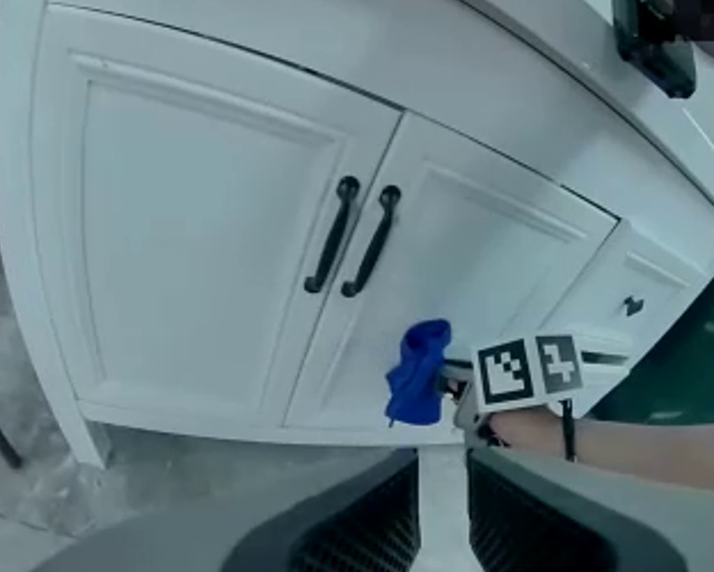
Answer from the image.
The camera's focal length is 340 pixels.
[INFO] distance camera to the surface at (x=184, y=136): 26.5 centimetres
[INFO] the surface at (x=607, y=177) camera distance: 30.1 centimetres
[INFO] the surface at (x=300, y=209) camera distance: 31.1 centimetres
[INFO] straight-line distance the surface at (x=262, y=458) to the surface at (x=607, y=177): 74.2 centimetres
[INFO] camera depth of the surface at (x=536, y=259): 36.6 centimetres
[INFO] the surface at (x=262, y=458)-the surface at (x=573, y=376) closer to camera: the surface at (x=573, y=376)
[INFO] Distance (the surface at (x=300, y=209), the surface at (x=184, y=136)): 11.4 centimetres
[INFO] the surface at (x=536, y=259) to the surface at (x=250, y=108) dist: 33.1 centimetres
